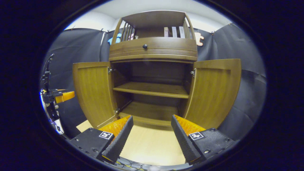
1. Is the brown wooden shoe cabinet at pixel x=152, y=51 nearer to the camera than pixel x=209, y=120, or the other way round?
pixel x=209, y=120
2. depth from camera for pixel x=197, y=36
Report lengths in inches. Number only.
30.7
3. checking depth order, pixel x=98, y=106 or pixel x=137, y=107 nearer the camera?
pixel x=98, y=106
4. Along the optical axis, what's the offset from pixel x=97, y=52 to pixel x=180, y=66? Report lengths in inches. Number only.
-13.7
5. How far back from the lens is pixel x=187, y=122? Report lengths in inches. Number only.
4.1
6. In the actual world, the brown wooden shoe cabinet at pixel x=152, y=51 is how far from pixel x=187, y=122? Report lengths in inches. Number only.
12.9
